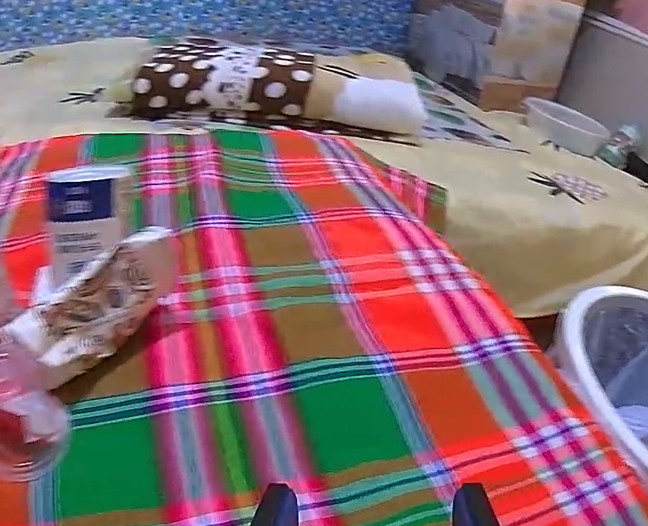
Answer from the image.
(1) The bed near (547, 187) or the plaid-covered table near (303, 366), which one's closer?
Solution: the plaid-covered table
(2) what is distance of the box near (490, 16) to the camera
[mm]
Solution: 1123 mm
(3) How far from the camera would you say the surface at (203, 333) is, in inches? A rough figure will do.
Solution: 10 in
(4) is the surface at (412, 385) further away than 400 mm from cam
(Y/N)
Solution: N
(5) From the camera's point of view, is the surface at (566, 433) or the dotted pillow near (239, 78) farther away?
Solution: the dotted pillow near (239, 78)
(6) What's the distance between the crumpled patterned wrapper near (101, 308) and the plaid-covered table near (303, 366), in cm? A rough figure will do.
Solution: 10 cm
